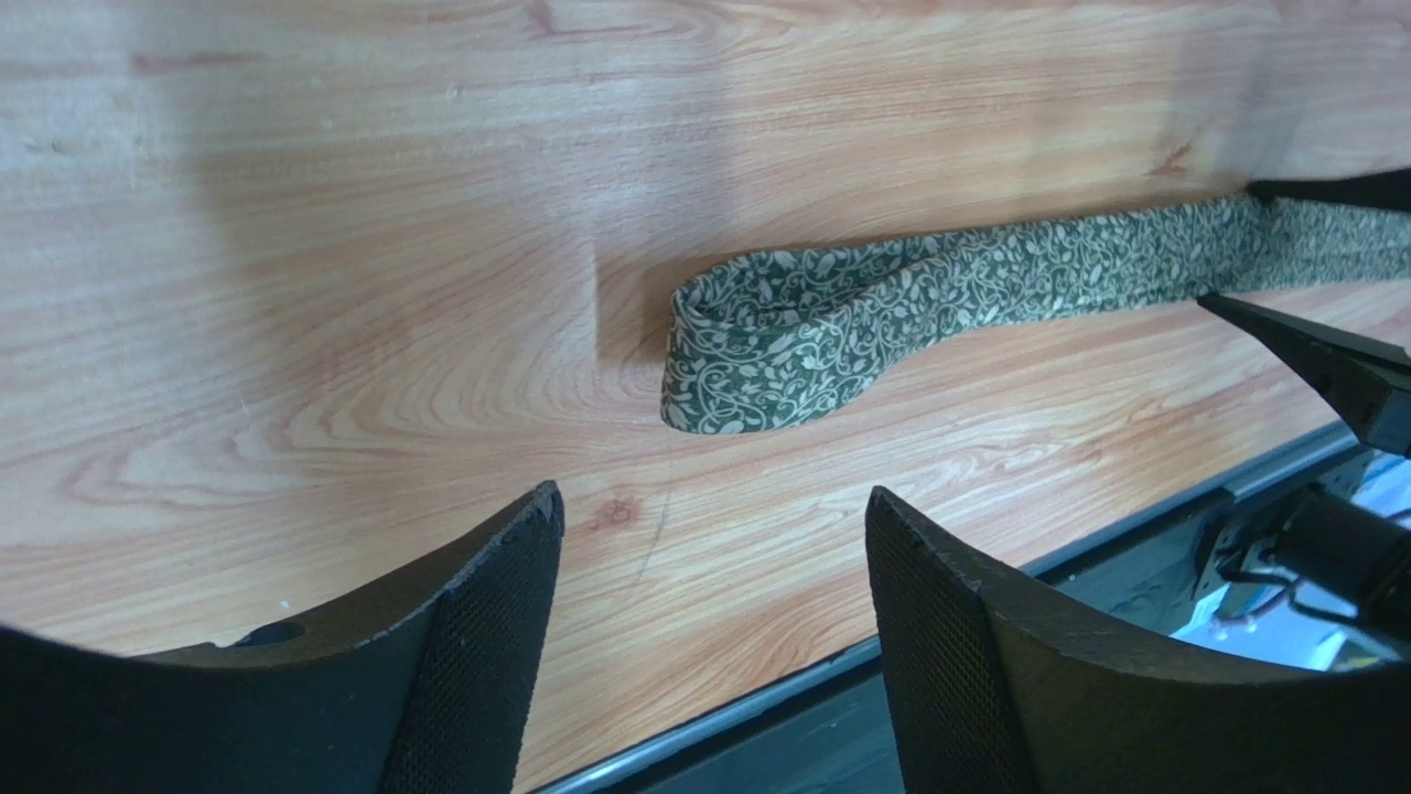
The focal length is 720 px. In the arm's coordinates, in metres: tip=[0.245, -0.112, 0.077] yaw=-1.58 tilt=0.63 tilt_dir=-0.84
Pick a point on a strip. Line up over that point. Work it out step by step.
Strip: at (742, 371)
Going straight down, the gripper lands at: (596, 370)
Error right in the image ≈ 0.028 m
Error up in the image ≈ 0.008 m
Image right, in the arm's axes = (cos(yaw), sin(yaw)) = (cos(-1.58), sin(-1.58)) = (-0.009, -1.000)
Image up, in the arm's axes = (-sin(yaw), cos(yaw)) = (1.000, -0.009)
Move = error right × image right + error up × image up = 0.028 × (-0.009, -1.000) + 0.008 × (1.000, -0.009) = (0.008, -0.028) m
New position = tip + move = (0.245, -0.112) + (0.008, -0.028) = (0.253, -0.140) m
Distance to move = √(0.008² + (-0.028)²) = 0.029 m
Lined up before the move (within 0.02 m)? 0.029 ≥ 0.02, so no
